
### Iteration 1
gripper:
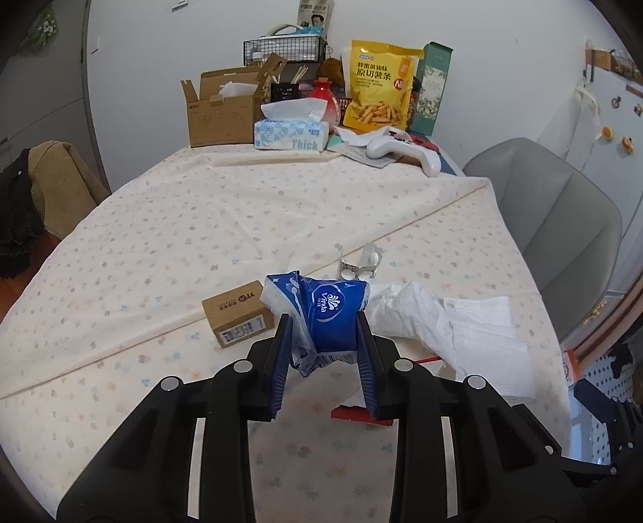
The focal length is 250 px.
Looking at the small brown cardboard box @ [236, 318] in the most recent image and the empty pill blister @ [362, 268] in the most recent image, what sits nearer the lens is the small brown cardboard box.

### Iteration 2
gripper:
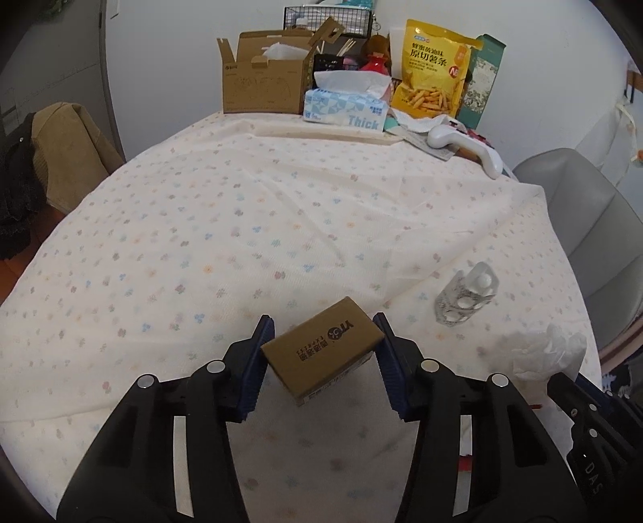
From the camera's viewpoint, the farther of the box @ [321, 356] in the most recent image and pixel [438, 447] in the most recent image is the box @ [321, 356] in the most recent image.
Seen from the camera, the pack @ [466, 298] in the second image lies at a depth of 13.5 centimetres.
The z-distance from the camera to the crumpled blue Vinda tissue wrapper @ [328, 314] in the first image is 12.0 centimetres.
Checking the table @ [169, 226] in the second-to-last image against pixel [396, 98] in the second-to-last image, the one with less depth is the table @ [169, 226] in the second-to-last image.
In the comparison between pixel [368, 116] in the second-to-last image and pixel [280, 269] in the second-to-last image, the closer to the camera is pixel [280, 269] in the second-to-last image.
